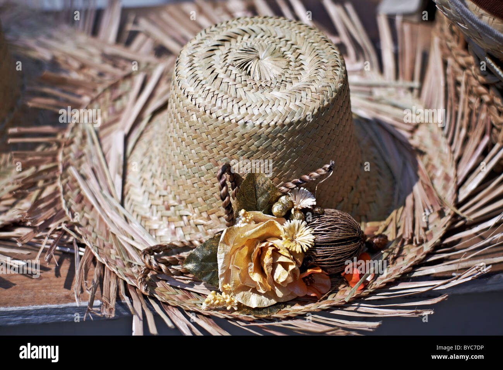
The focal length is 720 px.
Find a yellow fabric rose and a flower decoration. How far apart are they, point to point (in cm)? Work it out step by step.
Yellow fabric rose: pixel (258, 262), depth ~ 62.2 cm
Flower decoration: pixel (269, 249), depth ~ 61.7 cm
Gap across the image ~ 1.5 cm
Depth gap = 62.2 - 61.7 = 0.5 cm
Straight-line distance = sqrt(gap across the image**2 + depth gap**2) = sqrt(1.5**2 + 0.5**2) = 1.6 cm
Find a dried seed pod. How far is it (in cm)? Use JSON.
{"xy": [334, 240], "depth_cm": 63.6}
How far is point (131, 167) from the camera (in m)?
0.757
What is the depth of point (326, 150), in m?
0.660
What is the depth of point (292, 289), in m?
0.636
